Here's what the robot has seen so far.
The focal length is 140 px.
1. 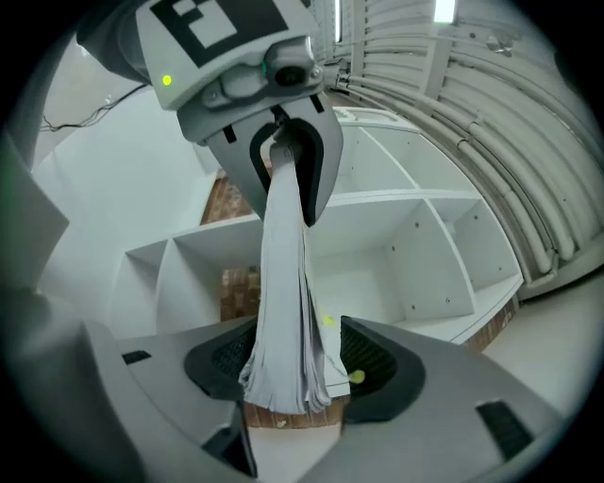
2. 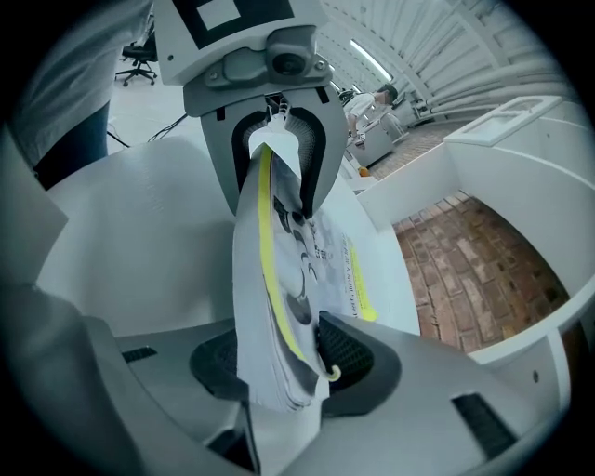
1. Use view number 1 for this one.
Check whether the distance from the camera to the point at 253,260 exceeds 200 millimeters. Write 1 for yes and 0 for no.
1
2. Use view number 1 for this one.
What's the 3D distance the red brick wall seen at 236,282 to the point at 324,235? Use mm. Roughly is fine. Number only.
364
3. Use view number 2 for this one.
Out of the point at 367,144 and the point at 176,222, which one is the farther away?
point at 367,144
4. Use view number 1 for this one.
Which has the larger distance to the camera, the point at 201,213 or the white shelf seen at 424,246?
point at 201,213
